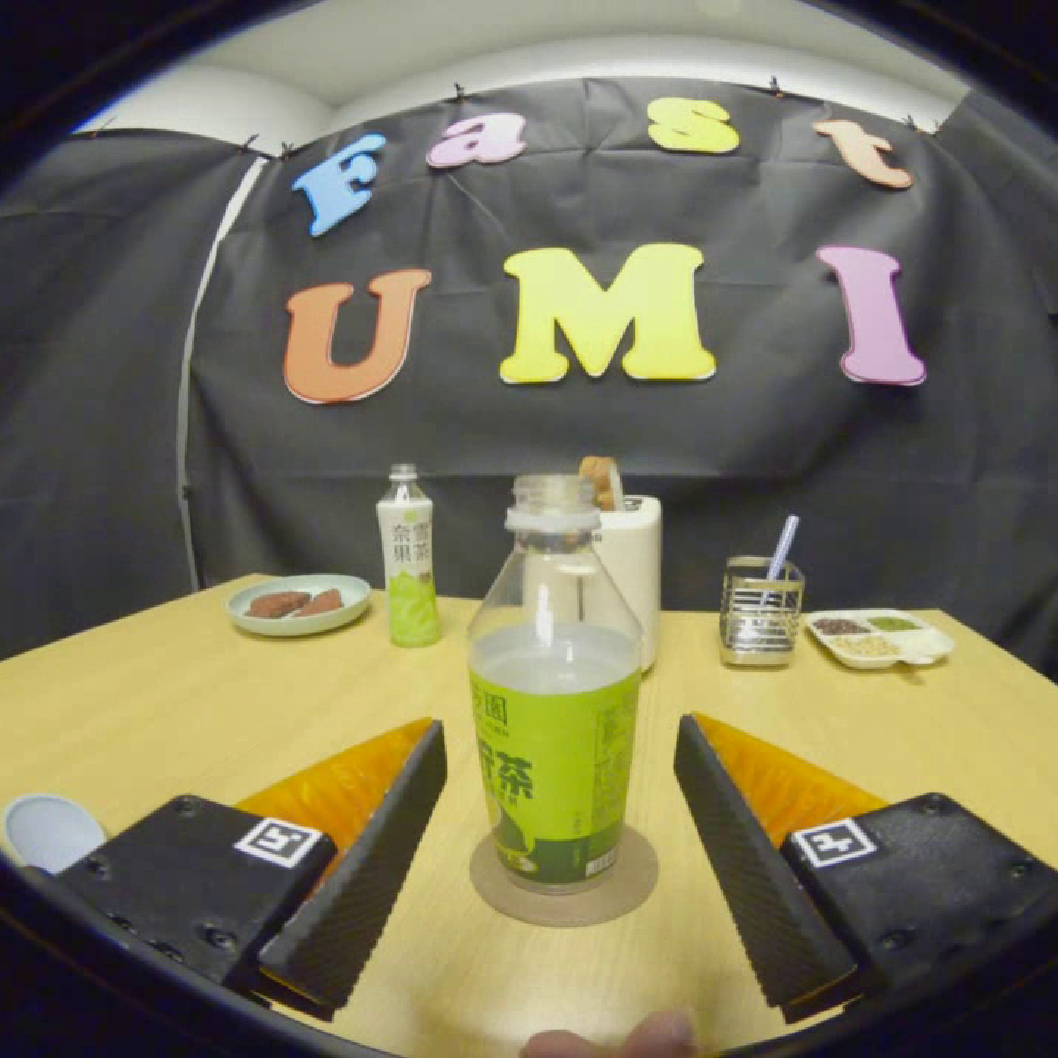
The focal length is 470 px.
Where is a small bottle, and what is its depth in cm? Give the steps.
Location: (550, 626)
Endpoints: (472, 684), (638, 684)
Size in pixels = 638 - 472 = 166 px
Real size ~ 5.9 cm
Depth = focal length * real size / size in pixels = 470 * 5.9 / 166 = 16.7 cm
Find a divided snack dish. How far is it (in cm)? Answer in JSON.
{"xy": [897, 637], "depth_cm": 43.6}
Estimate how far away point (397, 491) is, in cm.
47.9
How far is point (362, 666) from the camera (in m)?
0.451
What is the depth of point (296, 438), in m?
0.776
